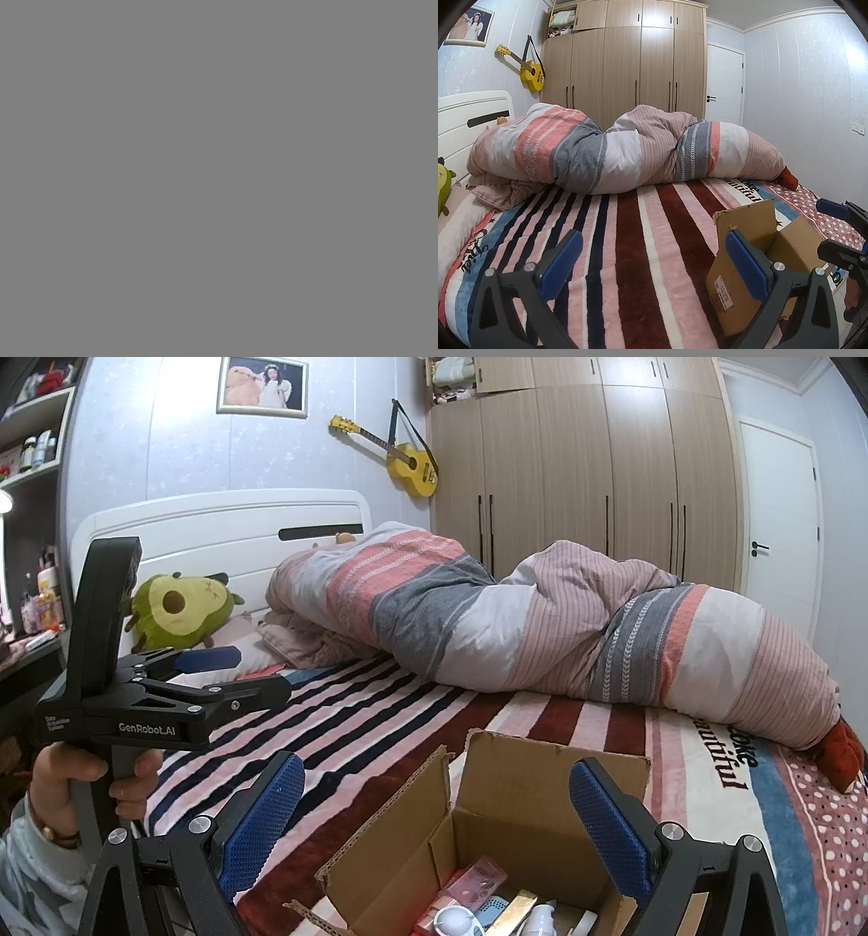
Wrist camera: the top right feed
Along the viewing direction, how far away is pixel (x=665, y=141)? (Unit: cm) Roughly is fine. It's 66 cm away.
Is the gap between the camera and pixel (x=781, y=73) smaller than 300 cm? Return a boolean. True
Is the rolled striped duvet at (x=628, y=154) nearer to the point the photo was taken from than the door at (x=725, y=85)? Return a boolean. True
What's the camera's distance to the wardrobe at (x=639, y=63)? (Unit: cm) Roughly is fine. I'd estimate 173 cm.
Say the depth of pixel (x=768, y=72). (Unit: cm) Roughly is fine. Depth: 178 cm.
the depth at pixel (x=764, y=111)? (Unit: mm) I'd say 2110 mm.
